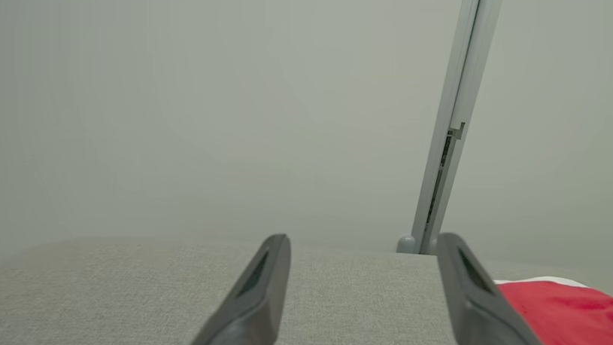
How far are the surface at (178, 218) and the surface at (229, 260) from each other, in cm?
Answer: 44.1 centimetres
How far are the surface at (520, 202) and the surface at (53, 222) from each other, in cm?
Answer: 100.6 centimetres
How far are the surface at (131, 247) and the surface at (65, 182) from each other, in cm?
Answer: 46.3 centimetres
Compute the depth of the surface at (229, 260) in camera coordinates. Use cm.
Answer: 42.1 centimetres
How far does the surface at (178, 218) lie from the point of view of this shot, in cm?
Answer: 82.4 centimetres
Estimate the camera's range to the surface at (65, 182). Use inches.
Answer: 32.0 inches
